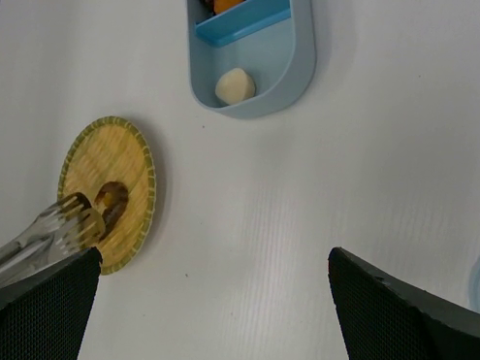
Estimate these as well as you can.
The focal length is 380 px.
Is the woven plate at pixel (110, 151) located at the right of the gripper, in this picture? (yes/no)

no

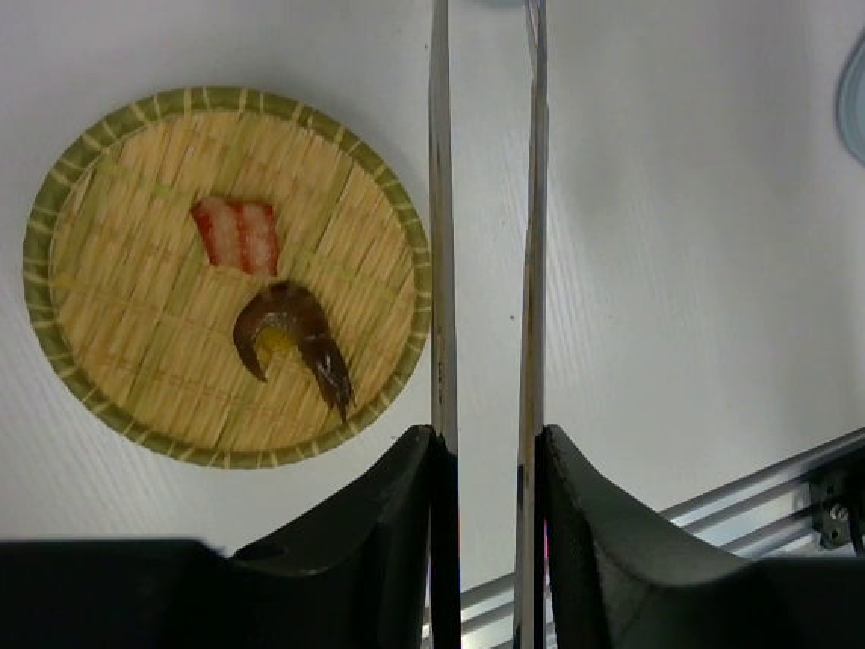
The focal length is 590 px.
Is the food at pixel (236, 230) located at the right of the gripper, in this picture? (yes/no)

no

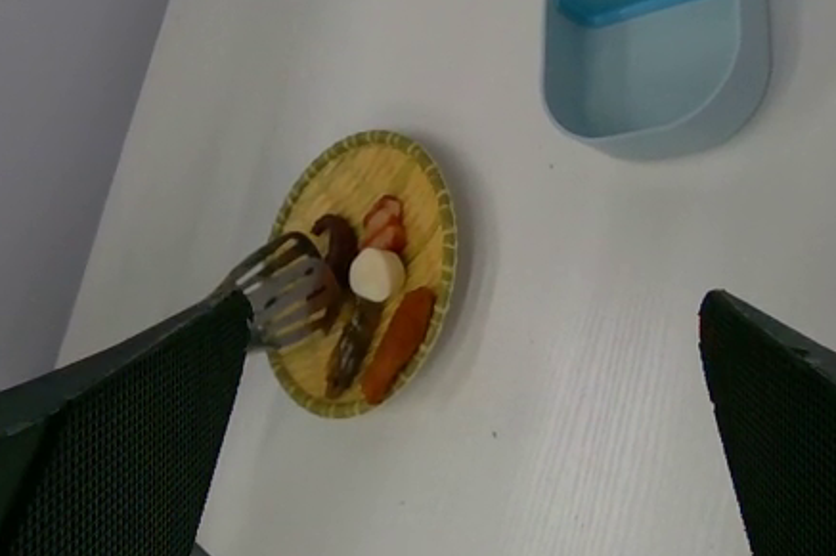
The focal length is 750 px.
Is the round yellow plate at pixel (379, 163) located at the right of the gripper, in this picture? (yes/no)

no

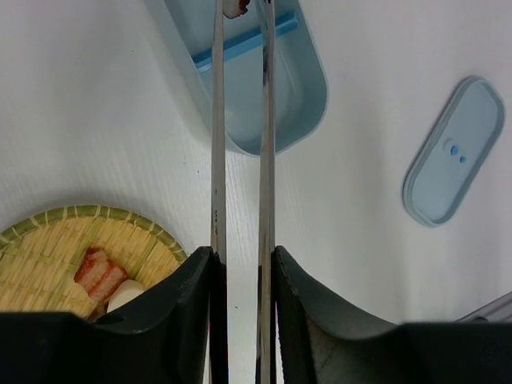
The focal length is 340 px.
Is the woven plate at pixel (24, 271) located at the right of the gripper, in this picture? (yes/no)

no

